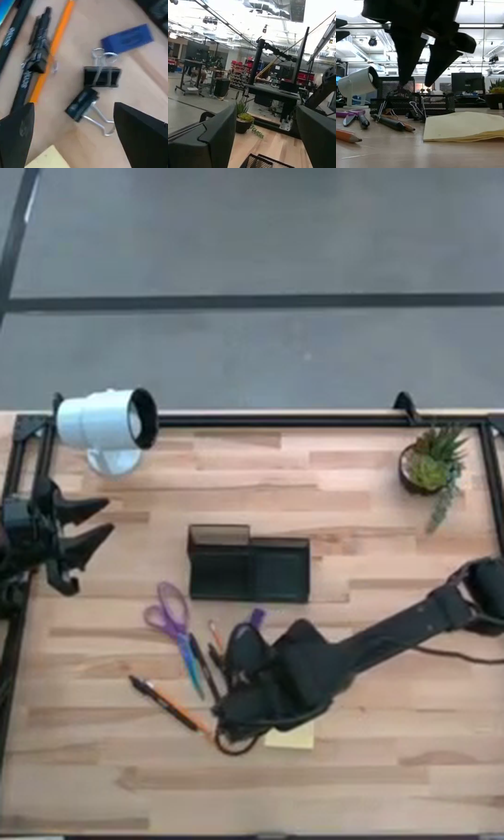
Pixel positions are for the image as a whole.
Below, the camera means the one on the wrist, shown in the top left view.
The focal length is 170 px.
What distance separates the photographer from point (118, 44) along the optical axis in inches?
6.80

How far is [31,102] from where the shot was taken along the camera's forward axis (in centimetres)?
10.2

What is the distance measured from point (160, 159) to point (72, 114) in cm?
9.6

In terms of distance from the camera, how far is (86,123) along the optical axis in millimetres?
167

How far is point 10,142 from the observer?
0.210 ft

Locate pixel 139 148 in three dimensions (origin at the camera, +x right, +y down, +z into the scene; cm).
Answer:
(2.5, 3.0, 8.3)

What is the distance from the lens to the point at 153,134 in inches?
2.86

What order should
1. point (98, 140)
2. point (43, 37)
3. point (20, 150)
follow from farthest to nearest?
point (98, 140) > point (43, 37) > point (20, 150)

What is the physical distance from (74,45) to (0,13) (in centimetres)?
7.9

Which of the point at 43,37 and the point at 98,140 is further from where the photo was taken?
the point at 98,140

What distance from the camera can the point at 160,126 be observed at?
0.078 meters

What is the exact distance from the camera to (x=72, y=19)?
172 mm

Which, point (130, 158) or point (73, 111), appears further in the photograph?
point (73, 111)

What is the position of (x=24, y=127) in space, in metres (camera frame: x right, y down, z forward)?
(-0.029, 0.022, 0.081)

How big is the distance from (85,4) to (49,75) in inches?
3.26

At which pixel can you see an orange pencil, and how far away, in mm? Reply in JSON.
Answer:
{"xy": [61, 28], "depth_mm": 166}

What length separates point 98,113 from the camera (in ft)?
0.556

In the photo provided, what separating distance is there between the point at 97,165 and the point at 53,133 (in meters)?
0.053
